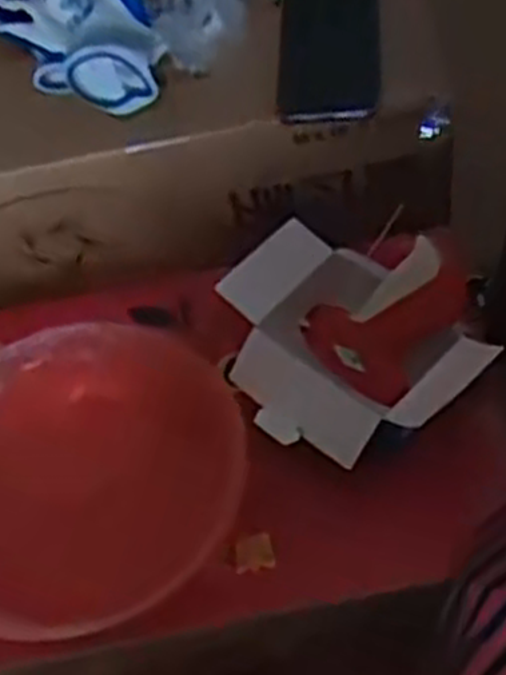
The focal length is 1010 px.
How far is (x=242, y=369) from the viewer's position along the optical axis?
2.513ft

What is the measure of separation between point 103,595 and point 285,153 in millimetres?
350

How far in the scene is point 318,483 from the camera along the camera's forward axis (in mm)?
719

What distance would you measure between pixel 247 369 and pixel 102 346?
0.377ft

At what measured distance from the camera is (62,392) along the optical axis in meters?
0.780

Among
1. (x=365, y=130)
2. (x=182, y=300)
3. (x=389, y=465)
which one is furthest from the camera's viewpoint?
(x=182, y=300)

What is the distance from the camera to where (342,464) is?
28.63 inches

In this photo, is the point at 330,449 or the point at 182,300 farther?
the point at 182,300

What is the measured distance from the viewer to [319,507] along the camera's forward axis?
0.721 meters

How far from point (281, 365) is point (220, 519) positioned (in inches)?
4.67

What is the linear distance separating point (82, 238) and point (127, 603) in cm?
29.2

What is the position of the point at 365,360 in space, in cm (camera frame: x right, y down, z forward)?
(8.4, 1.7, 75.7)

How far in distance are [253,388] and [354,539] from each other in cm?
13.6

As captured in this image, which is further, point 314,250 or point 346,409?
point 314,250

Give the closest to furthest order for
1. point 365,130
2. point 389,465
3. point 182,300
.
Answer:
1. point 389,465
2. point 365,130
3. point 182,300

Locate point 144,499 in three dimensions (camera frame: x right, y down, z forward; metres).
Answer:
(-0.075, 0.114, 0.731)

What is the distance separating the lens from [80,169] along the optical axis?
773 millimetres

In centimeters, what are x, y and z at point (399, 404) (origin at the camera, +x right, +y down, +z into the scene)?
(10.4, 4.7, 71.2)

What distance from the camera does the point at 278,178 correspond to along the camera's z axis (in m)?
0.798

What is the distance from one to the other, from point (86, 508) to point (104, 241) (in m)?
0.226

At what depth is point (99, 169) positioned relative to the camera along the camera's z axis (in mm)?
770

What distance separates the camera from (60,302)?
0.889 m
